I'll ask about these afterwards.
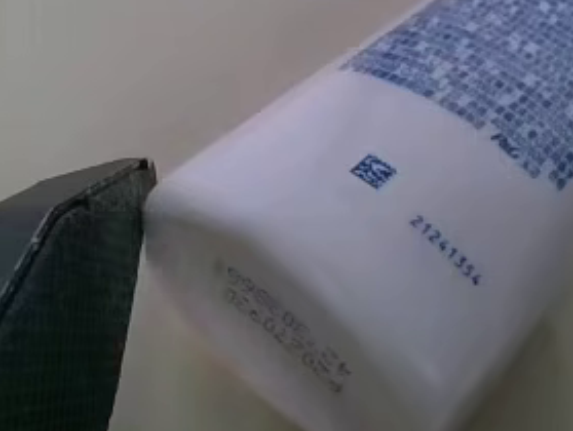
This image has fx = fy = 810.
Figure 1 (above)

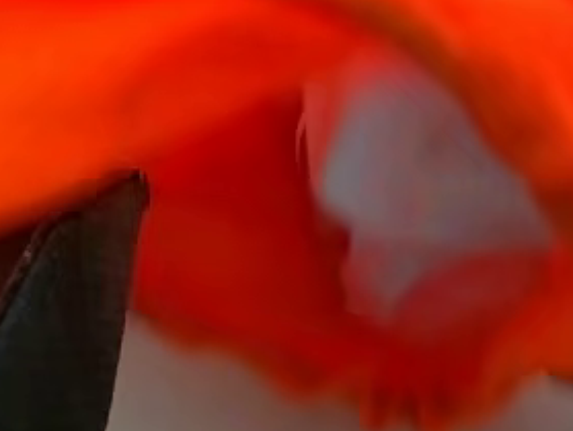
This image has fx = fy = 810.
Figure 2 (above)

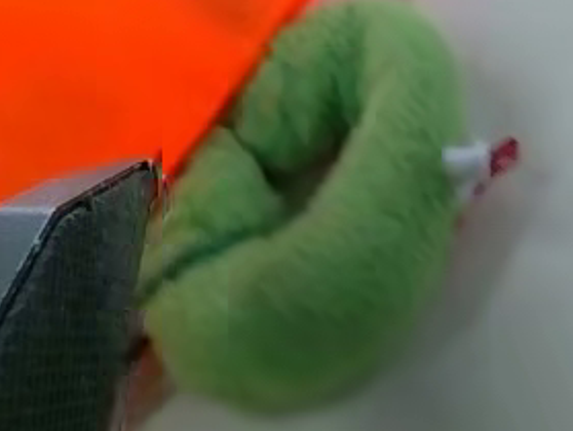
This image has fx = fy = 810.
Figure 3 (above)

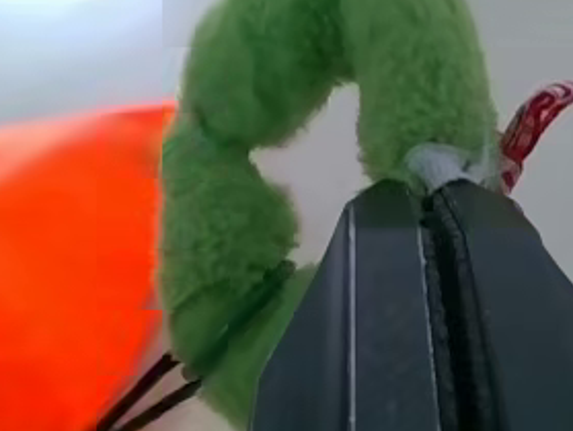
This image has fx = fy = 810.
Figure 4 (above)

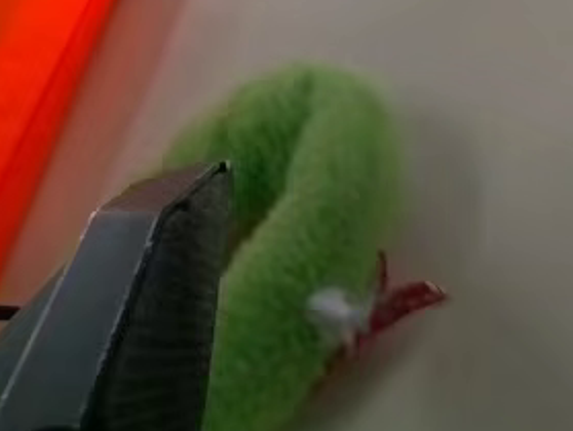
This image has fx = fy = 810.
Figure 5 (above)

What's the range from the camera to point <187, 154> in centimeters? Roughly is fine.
It's roughly 15 centimetres from the lens.

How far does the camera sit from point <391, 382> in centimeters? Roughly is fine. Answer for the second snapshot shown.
13 centimetres.

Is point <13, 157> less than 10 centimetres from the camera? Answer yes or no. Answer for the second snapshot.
yes

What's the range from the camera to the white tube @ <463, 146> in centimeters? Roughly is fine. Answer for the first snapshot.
Around 10 centimetres.

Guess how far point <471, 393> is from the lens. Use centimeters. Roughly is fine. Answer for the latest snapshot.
Close to 12 centimetres.

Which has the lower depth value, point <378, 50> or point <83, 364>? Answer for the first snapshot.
Looks like point <83, 364>.

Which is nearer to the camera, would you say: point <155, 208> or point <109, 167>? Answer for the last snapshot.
Point <155, 208>, I think.

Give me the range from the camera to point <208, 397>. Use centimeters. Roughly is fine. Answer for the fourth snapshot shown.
11 centimetres, roughly.

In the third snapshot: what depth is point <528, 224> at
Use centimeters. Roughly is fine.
I'd say 13 centimetres.

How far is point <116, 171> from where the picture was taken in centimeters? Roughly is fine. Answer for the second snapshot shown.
Somewhere near 8 centimetres.

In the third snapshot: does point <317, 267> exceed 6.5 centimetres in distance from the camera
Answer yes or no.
yes

